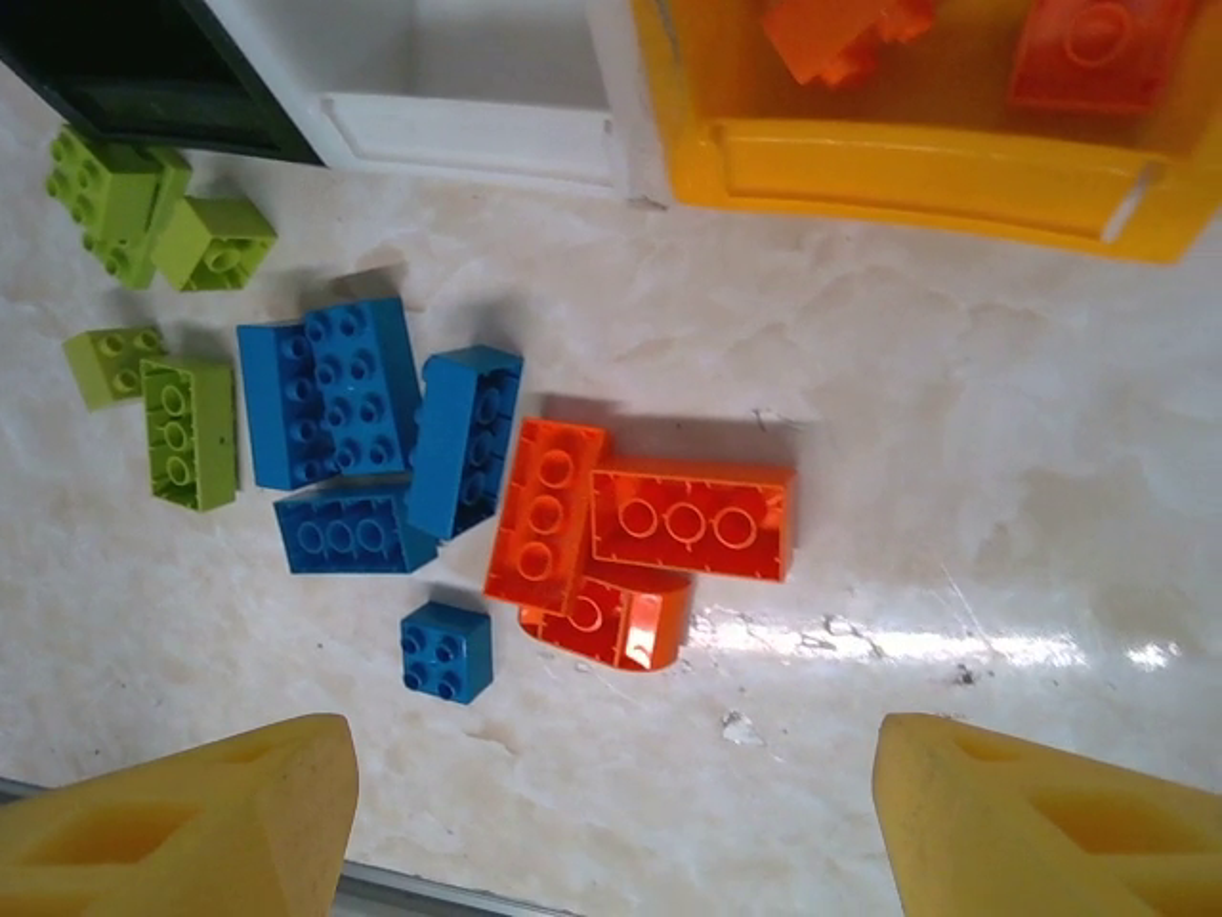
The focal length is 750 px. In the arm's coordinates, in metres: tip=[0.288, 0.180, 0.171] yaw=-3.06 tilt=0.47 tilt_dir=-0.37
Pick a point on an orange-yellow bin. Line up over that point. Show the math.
Orange-yellow bin: pixel (917, 161)
Where the gripper would land: (829, 460)
Error right in the image ≈ 0.021 m
Error up in the image ≈ 0.082 m
Image right, in the arm's axes = (cos(yaw), sin(yaw)) = (cos(-3.06), sin(-3.06)) = (-0.997, -0.082)
Image up, in the arm's axes = (-sin(yaw), cos(yaw)) = (0.082, -0.997)
Move = error right * image right + error up * image up = 0.021 * (-0.997, -0.082) + 0.082 * (0.082, -0.997) = (-0.014, -0.083) m
New position = tip + move = (0.288, 0.180) + (-0.014, -0.083) = (0.274, 0.097) m
Length of the move = sqrt((-0.014)^2 + (-0.083)^2) = 0.084 m
Lined up to begin with (within 0.02 m)? 0.084 >= 0.02, so no
